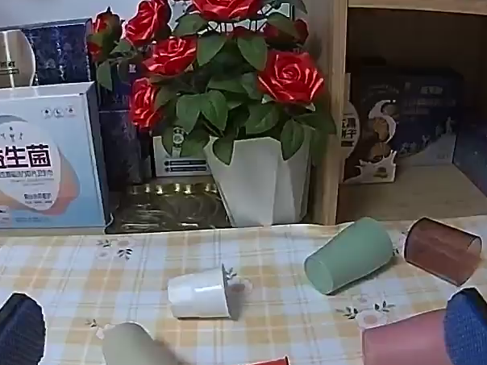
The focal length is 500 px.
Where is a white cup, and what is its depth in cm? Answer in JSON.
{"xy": [200, 292], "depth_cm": 54.5}
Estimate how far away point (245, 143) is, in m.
0.675
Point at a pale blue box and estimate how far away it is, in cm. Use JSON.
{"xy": [23, 156], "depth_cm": 75.9}
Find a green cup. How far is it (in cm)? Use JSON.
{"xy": [348, 255], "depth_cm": 60.3}
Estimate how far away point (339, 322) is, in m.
0.559
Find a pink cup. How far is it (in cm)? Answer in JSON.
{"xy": [405, 346], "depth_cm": 44.8}
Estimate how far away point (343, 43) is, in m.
0.628
